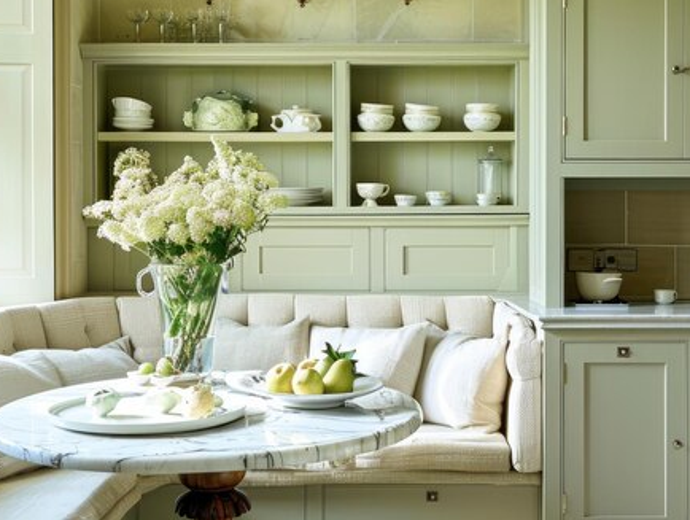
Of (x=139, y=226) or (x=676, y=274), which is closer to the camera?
(x=139, y=226)

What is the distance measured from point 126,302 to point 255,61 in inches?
42.9

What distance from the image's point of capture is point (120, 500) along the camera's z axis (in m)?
3.36

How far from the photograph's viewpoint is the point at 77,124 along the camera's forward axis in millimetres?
4241

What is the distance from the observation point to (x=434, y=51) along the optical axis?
4235 millimetres

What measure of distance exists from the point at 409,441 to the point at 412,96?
1544 mm

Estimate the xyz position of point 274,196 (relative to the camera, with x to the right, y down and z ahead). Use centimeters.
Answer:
(-18, -16, 272)

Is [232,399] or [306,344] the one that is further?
[306,344]

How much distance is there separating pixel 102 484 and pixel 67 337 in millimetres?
893

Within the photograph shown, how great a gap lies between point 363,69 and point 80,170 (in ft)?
4.04

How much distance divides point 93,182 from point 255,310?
856 millimetres

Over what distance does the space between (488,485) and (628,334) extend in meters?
0.72

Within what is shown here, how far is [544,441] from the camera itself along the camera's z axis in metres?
3.69

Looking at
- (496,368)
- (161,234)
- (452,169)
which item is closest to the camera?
(161,234)

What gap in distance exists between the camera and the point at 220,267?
2.69 m

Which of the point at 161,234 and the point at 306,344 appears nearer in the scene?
the point at 161,234

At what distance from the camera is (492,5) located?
4.42 meters

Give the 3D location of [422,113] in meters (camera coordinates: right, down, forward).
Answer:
(0.31, -0.59, 4.28)

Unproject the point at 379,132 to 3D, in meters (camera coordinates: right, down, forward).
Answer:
(0.14, -0.51, 4.29)

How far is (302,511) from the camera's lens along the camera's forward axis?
378 centimetres

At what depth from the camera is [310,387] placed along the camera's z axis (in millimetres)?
2558

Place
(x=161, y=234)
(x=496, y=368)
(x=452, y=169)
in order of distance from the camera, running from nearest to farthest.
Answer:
(x=161, y=234)
(x=496, y=368)
(x=452, y=169)

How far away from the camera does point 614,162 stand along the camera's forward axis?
12.5 ft
